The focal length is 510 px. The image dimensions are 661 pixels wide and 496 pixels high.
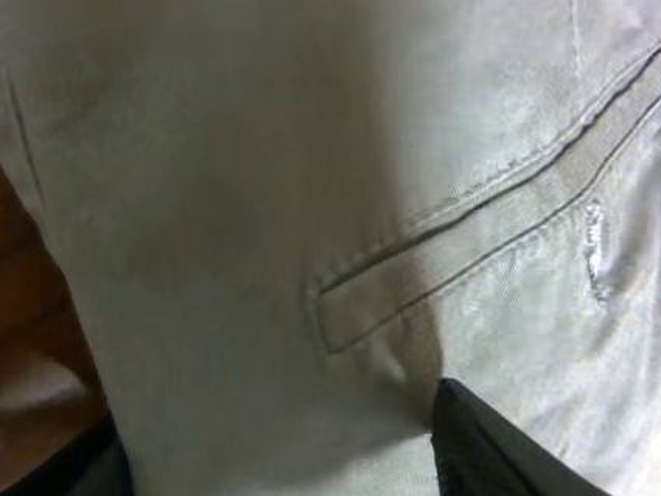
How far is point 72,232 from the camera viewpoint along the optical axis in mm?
74

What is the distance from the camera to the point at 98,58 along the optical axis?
6.9cm

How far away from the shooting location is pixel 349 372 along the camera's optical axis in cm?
10.0

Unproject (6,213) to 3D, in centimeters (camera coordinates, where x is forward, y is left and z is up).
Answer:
(7.3, 4.9, 0.5)

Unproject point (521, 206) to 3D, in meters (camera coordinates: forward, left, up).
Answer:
(0.119, -0.044, 0.010)

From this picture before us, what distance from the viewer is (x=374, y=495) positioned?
0.113m

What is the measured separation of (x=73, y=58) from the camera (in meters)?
0.068

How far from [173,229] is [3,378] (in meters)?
0.037

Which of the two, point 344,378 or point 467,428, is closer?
point 467,428

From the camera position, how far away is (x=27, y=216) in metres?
0.075

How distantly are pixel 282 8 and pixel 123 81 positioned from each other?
28 millimetres

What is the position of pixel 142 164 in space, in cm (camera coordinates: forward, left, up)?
(7.5, 2.9, 1.3)

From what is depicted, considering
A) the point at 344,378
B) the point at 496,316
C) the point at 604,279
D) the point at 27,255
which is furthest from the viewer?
the point at 604,279

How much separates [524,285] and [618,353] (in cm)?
5.3

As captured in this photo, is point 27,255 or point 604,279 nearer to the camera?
point 27,255

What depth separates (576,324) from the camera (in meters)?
0.138

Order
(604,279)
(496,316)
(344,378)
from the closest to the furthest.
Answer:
(344,378)
(496,316)
(604,279)

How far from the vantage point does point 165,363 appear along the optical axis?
8.3 cm

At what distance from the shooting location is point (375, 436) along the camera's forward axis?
0.352 feet

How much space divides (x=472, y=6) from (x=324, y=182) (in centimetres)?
4.6

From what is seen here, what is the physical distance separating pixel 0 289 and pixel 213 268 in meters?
0.033

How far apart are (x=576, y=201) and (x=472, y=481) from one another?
0.272ft

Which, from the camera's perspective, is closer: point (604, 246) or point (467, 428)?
point (467, 428)
